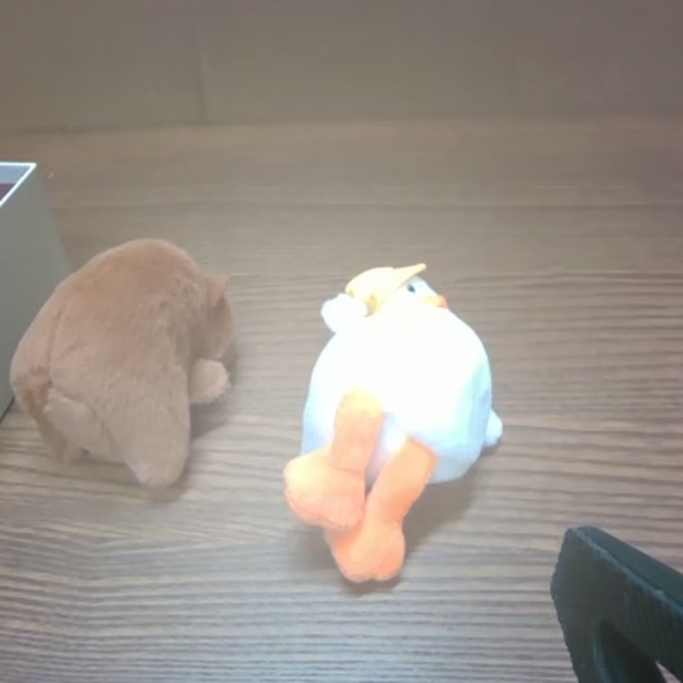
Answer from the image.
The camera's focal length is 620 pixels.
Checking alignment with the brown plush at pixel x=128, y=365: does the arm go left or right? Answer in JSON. {"estimate": "left"}
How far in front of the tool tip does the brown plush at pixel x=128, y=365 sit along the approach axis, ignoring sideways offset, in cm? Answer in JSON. {"estimate_cm": 15.3}
